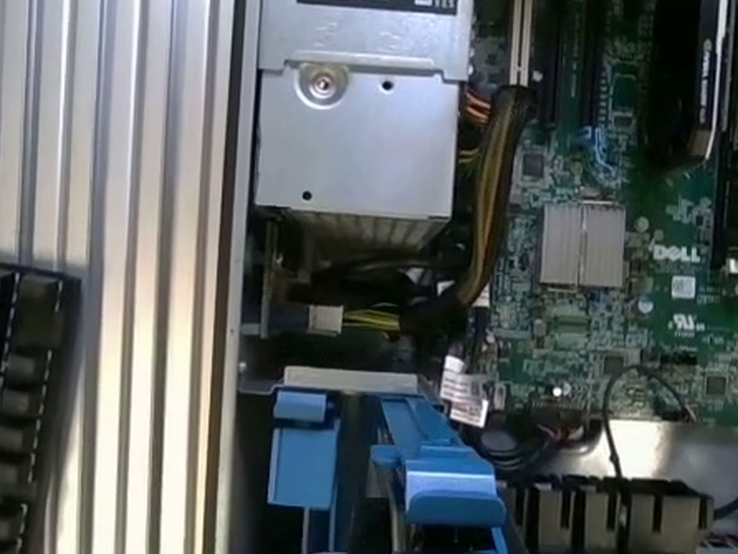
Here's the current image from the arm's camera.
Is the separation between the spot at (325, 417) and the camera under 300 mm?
Yes

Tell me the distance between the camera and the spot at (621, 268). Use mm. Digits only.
344

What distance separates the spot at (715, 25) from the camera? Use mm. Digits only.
290

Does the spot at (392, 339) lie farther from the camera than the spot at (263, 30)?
Yes

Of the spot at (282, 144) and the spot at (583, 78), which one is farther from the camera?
spot at (583, 78)

